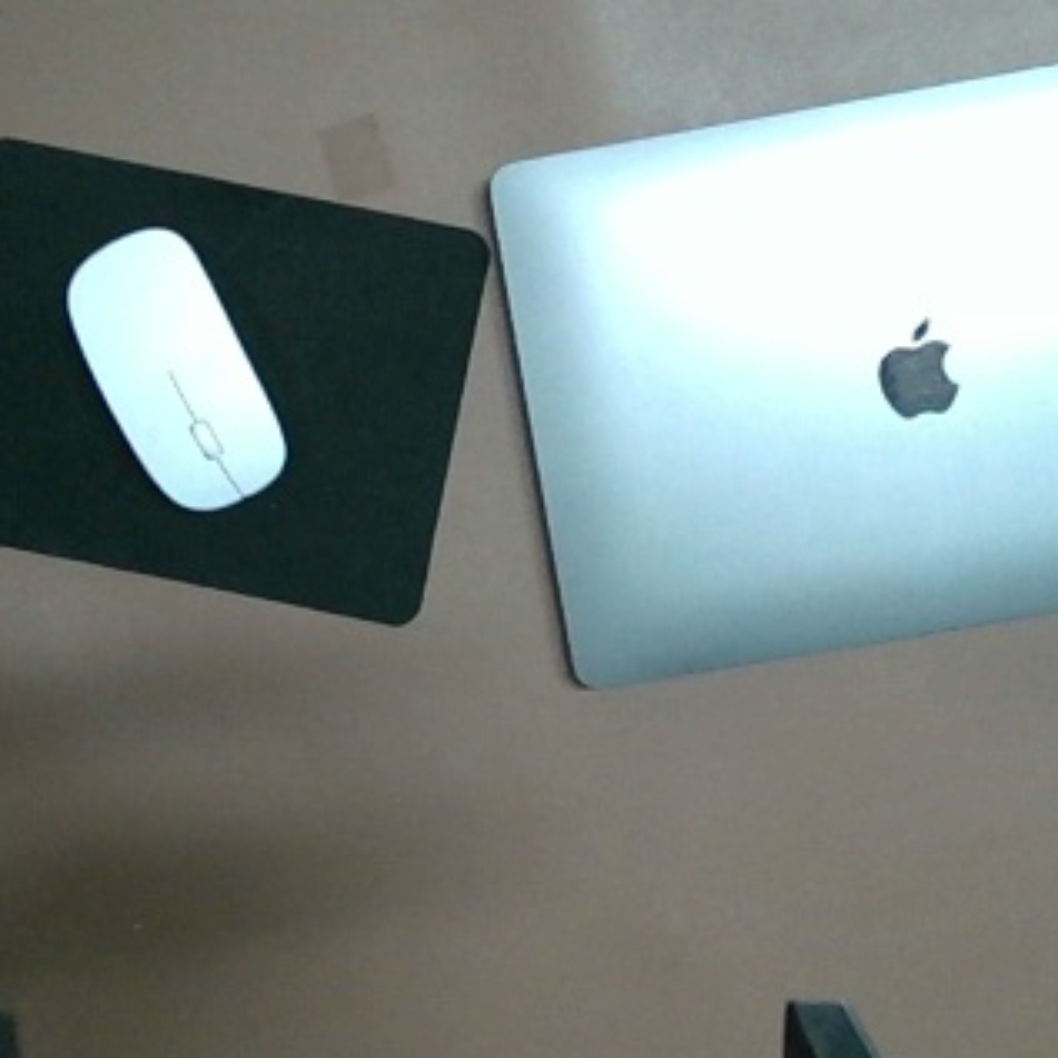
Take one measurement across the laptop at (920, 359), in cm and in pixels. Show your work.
Real size ≈ 20.9 cm
Edges: (876, 102), (967, 625)
Size in pixels = √((967 − 876)² + (625 − 102)²) = 531 px
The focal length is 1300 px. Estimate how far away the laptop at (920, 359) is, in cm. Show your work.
Depth = focal length × real size ÷ size in pixels = 1300 × 20.9 ÷ 531 = 51.2 cm
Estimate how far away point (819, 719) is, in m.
0.533
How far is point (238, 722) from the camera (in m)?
0.541
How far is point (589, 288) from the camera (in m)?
0.508
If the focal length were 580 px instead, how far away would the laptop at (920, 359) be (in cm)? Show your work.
Depth = focal length × real size ÷ size in pixels = 580 × 20.9 ÷ 531 = 22.8 cm
